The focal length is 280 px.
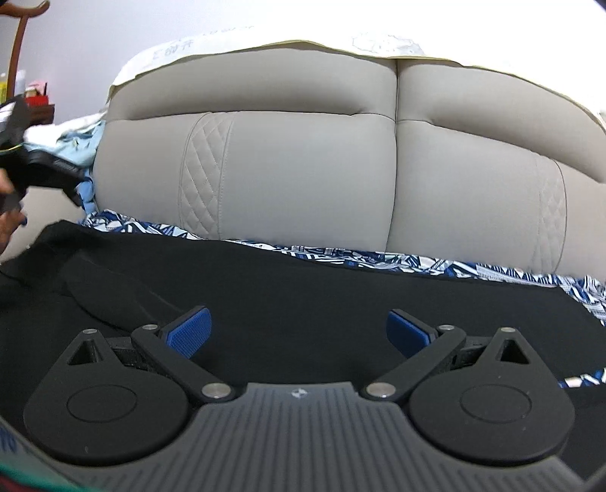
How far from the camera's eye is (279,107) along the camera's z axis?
1.552ft

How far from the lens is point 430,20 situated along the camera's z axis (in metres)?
0.454

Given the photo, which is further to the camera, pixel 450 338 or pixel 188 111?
pixel 188 111

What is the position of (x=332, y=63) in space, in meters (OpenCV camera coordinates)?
(0.059, -0.327, 0.446)

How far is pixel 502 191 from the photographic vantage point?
403mm

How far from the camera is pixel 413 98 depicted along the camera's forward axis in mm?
452

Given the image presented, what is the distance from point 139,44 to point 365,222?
38.72 inches

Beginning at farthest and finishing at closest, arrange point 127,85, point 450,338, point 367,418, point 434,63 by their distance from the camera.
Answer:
point 127,85, point 434,63, point 450,338, point 367,418

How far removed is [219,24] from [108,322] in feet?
2.670

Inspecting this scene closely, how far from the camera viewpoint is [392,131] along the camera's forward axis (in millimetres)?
466

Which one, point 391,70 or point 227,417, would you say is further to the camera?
point 391,70

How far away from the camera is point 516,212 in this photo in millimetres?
396

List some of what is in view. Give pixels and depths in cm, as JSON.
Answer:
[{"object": "pale printed sheet", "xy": [212, 44], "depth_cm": 46.8}]

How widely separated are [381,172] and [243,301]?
12.53 inches

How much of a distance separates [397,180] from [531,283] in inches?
11.79

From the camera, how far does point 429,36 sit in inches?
17.59

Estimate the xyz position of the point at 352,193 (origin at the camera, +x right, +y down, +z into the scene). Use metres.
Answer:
(0.084, -0.077, 0.448)

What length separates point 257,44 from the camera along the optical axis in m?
0.451
